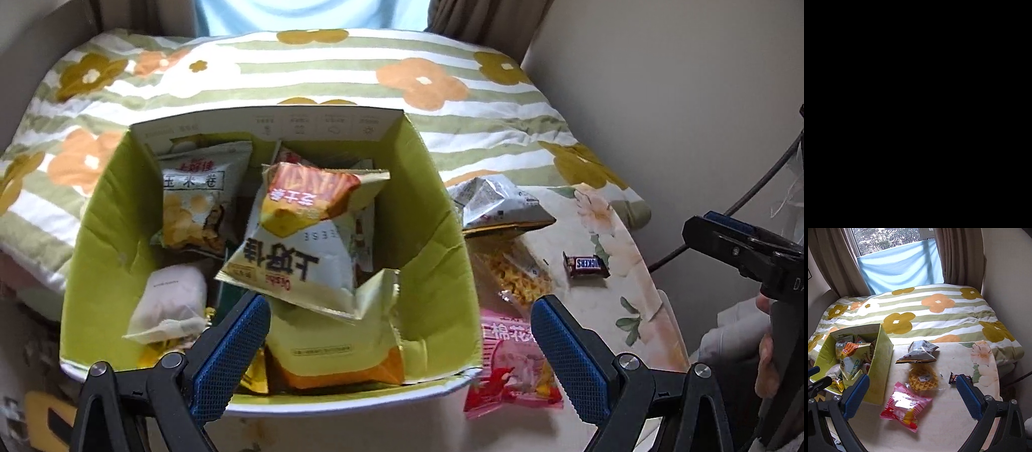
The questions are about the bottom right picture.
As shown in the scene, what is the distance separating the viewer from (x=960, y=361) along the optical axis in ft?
1.14

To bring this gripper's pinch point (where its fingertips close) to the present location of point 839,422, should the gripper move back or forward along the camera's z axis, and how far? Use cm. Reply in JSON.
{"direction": "back", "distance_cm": 9.1}

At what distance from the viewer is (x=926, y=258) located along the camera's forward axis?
1.06m

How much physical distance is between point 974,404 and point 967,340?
0.53m

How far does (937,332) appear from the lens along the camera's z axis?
689 mm

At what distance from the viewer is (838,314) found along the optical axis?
97.8 cm

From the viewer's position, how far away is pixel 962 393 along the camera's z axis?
0.10 meters

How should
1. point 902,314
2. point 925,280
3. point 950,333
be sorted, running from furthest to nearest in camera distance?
point 925,280
point 902,314
point 950,333

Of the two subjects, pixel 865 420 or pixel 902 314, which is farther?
pixel 902 314

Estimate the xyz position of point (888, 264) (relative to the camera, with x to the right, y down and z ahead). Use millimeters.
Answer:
(-392, -1019, 1111)

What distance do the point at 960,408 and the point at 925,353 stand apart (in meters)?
0.20

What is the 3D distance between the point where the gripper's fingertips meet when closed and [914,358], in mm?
174

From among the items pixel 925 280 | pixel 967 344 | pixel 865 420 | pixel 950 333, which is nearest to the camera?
pixel 865 420

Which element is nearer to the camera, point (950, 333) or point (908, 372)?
point (908, 372)

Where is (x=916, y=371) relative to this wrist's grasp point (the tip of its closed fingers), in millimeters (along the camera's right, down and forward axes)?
(0, 52, 182)

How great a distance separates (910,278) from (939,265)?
44.6cm

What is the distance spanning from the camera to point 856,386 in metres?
0.08

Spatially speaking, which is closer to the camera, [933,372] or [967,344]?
[933,372]

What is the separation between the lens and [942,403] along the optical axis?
267 millimetres

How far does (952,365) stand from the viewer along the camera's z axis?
0.34m

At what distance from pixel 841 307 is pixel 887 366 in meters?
1.27

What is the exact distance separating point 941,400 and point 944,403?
0.041 ft

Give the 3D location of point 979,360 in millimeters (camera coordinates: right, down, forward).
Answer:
(216, 70, 335)

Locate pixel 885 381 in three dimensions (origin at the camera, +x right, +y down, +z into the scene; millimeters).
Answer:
(-111, 135, 312)

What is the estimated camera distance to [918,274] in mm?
1247

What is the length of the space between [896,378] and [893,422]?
0.15 m

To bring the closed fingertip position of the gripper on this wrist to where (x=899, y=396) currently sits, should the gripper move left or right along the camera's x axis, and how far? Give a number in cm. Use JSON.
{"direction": "left", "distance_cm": 4.7}
